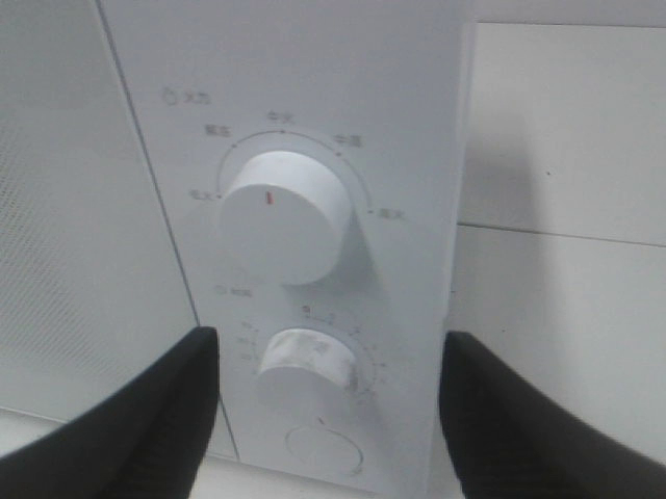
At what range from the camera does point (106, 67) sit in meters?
0.14

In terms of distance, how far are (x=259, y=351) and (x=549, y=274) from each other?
0.26 m

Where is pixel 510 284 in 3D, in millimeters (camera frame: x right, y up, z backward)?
(127, -38, -374)

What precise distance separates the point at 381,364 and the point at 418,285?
43mm

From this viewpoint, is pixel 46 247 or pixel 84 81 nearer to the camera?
pixel 84 81

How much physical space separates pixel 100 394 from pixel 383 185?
18.5 centimetres

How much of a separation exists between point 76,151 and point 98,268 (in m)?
0.05

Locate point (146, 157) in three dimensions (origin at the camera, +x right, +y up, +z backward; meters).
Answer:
(-0.055, 0.022, -0.153)

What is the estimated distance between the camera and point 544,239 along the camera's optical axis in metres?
0.41

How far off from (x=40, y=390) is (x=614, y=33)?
2.653ft

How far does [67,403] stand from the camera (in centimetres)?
26.0

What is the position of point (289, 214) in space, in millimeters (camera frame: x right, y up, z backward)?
(-11, 4, -137)

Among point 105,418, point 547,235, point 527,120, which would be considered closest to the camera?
point 105,418

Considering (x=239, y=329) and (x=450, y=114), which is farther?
(x=239, y=329)

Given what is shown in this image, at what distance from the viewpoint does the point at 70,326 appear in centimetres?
21.7

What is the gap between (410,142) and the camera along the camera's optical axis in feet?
0.44

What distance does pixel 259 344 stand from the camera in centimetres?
19.6

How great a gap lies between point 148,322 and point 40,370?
0.274 ft

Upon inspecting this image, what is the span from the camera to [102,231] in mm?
176

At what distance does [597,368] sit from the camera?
12.40 inches

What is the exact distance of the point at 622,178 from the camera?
0.47m

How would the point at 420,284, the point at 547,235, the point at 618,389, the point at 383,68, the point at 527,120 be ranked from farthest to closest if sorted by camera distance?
the point at 527,120
the point at 547,235
the point at 618,389
the point at 420,284
the point at 383,68

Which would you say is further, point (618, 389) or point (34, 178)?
point (618, 389)
